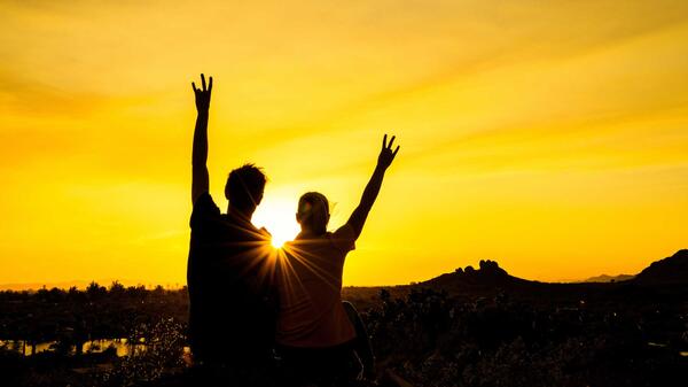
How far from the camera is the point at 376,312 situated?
1797 cm

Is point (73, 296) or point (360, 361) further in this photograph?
point (73, 296)

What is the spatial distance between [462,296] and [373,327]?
381 inches

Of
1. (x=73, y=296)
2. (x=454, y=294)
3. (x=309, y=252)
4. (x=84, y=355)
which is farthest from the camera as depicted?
(x=73, y=296)

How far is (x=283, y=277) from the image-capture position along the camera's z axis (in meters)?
5.77

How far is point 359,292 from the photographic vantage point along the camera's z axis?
46062mm

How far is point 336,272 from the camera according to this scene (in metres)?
5.51

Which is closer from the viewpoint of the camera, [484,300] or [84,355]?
[484,300]

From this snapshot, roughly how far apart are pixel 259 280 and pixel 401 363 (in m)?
9.19

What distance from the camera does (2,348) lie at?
18.1 meters

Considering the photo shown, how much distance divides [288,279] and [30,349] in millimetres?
19890

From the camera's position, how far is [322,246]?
5.45 meters

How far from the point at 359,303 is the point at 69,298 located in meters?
21.9

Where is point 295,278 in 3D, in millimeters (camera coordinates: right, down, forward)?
(-436, 759, 5648)

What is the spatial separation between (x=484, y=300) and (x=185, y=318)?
687 inches

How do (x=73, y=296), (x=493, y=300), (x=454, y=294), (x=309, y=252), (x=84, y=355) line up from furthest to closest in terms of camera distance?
(x=73, y=296) → (x=454, y=294) → (x=84, y=355) → (x=493, y=300) → (x=309, y=252)

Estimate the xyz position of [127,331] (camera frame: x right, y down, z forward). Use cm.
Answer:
(-889, 566, 2597)

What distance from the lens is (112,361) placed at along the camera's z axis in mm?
18938

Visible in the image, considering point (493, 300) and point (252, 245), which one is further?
point (493, 300)

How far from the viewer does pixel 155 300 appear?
40281 mm

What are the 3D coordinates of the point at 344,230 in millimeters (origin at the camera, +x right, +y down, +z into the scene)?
(5, 316, 5430)

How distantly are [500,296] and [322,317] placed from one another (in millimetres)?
11131

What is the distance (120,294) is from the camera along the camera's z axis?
44.2m
